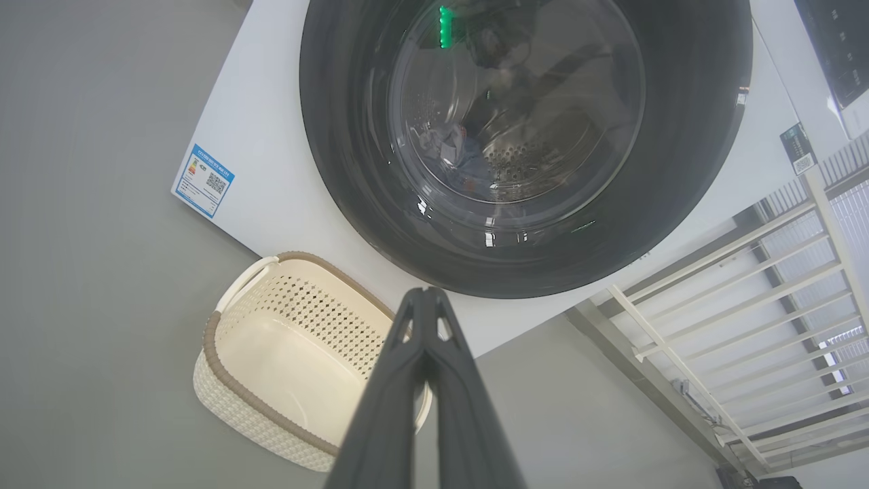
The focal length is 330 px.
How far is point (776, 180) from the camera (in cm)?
38.5
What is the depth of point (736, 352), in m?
1.71
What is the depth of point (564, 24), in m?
0.35
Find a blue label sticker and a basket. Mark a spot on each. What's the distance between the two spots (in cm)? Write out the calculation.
Blue label sticker: pixel (206, 177), depth ≈ 48.7 cm
Basket: pixel (300, 324), depth ≈ 56.4 cm
Difference across the image ≈ 26.1 cm
Depth difference = 56.4 - 48.7 = 7.7 cm
Distance = √(difference across the image² + depth difference²) = √(26.1² + 7.7²) = 27.2 cm
